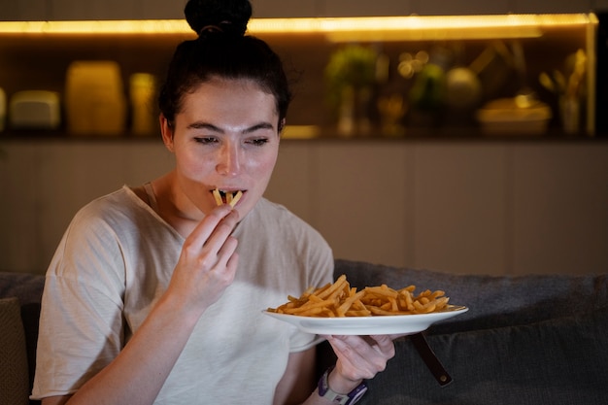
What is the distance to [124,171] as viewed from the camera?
5094 millimetres

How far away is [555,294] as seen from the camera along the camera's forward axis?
1850 millimetres

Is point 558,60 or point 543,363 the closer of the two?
point 543,363

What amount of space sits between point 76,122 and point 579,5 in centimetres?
315

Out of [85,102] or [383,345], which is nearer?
[383,345]

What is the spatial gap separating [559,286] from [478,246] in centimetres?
306

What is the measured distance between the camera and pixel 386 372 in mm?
1734

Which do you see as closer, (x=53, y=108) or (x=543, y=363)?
(x=543, y=363)

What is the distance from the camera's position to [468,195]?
4.86 metres

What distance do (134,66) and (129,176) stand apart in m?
0.92

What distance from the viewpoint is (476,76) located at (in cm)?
538

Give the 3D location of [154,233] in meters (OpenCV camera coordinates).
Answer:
(-0.29, 0.06, 1.62)

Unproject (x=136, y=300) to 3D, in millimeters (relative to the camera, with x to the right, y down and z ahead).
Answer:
(-311, 182, 1571)

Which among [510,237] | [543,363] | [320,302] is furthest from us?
[510,237]

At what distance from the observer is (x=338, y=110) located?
5297 millimetres

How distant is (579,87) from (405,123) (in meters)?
1.07

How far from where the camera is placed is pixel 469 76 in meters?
5.22

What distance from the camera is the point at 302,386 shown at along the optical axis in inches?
69.8

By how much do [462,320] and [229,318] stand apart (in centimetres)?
52

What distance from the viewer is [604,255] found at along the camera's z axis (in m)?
4.83

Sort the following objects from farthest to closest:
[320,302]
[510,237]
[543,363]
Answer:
1. [510,237]
2. [543,363]
3. [320,302]

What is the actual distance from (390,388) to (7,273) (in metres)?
0.89

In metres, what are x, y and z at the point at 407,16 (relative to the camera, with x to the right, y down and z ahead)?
(0.62, -1.12, 5.09)
